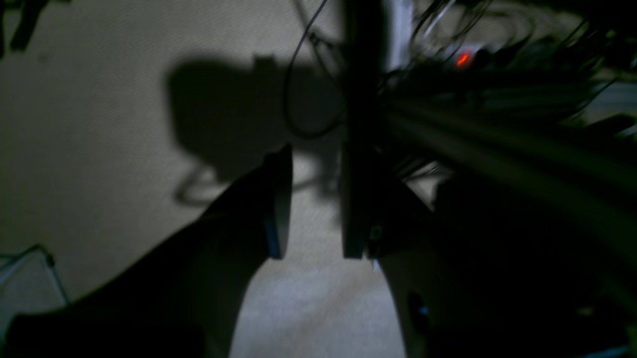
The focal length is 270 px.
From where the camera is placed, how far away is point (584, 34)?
1.891ft

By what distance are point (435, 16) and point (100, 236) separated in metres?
1.00

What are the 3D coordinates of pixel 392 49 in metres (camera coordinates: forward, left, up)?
(0.555, -0.144, 0.272)

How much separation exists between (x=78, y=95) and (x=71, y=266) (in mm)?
503

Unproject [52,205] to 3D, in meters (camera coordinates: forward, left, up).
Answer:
(0.704, 0.717, -0.062)

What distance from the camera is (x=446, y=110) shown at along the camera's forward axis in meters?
0.30

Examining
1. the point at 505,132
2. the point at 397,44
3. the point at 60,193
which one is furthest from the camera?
the point at 60,193

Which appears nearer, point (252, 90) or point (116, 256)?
point (252, 90)

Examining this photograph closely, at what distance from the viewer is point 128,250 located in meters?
0.76

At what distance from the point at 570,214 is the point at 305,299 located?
78.0cm

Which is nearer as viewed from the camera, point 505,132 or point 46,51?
point 505,132

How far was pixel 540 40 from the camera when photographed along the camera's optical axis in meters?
0.58

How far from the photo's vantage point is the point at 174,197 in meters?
0.70

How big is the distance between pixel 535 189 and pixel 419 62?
503 mm

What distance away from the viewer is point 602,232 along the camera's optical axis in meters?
0.13

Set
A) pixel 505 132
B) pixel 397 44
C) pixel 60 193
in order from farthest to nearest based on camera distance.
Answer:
pixel 60 193 → pixel 397 44 → pixel 505 132

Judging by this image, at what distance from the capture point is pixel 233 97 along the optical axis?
2.020ft

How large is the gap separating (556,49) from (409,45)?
0.33m

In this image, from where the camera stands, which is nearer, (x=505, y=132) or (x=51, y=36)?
(x=505, y=132)

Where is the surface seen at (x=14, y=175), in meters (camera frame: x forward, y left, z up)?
(0.674, 0.788, 0.016)

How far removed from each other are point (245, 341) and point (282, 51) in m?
0.88

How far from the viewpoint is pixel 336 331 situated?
0.87 m

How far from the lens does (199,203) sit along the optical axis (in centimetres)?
70.7
